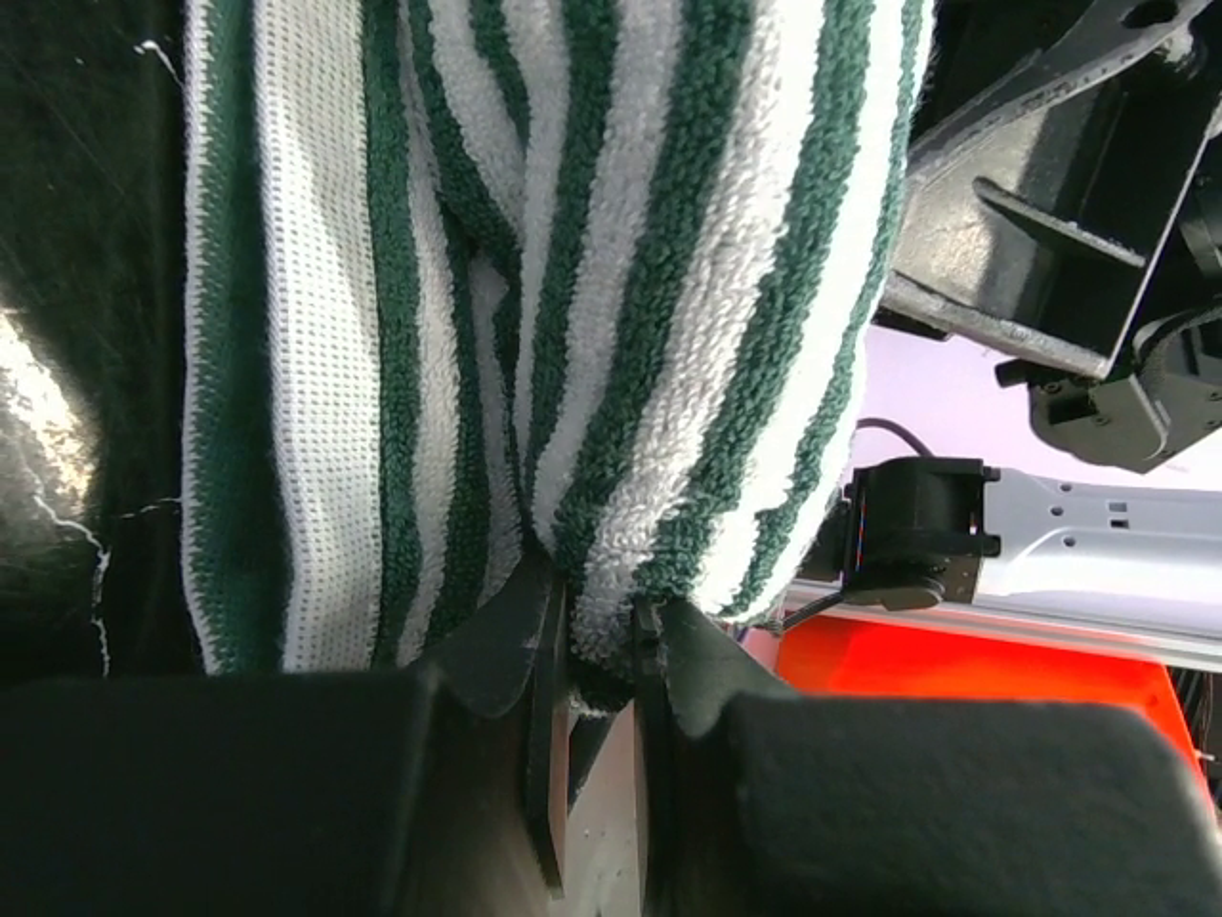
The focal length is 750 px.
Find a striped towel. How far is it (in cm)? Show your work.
Pixel: (537, 262)
Opposite edges: (188, 334), (860, 337)
Size in pixels = √((860 - 188)² + (337 - 334)²) = 672 px
Real size ≈ 9.3 cm
Depth = focal length × real size / size in pixels = 750 × 9.3 / 672 = 10.4 cm
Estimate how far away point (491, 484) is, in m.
0.140
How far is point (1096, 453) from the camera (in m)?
0.289
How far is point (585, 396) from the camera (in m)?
0.109
